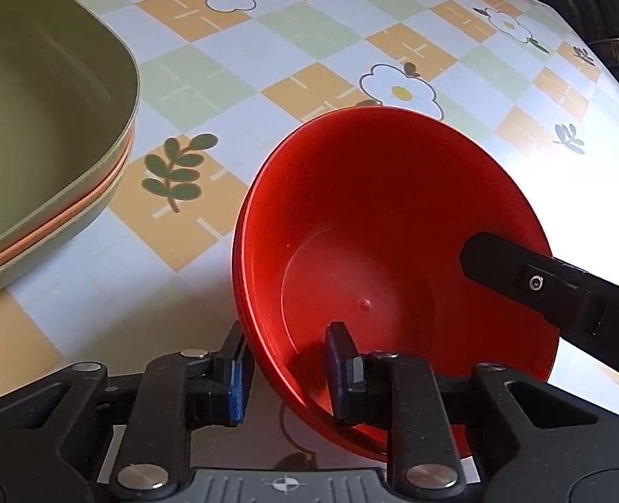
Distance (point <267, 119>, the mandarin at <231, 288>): no mandarin visible
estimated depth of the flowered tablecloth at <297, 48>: 0.292 meters
